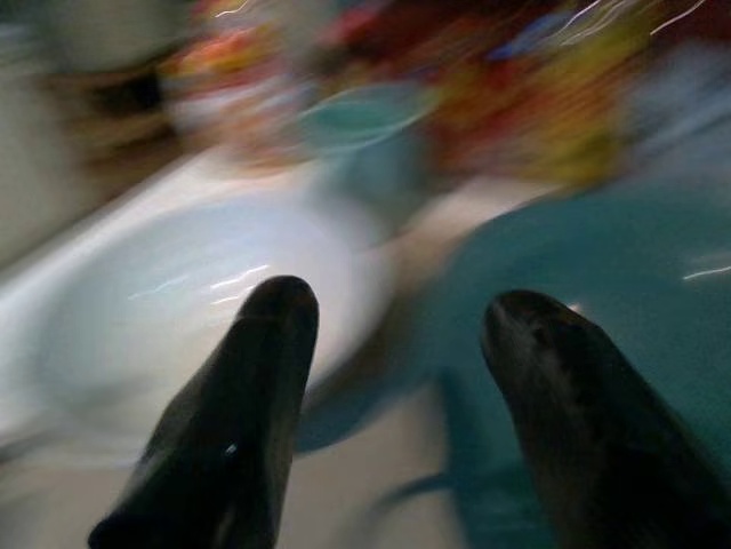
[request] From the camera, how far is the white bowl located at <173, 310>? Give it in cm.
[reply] about 25.9 cm
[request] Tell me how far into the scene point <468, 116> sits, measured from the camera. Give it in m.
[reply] about 0.318 m
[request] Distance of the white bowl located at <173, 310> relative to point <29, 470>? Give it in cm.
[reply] about 9.6 cm
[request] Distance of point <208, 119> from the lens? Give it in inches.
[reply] about 15.7 in
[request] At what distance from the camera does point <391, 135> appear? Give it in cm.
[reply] about 29.1 cm
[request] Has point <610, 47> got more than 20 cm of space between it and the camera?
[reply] yes
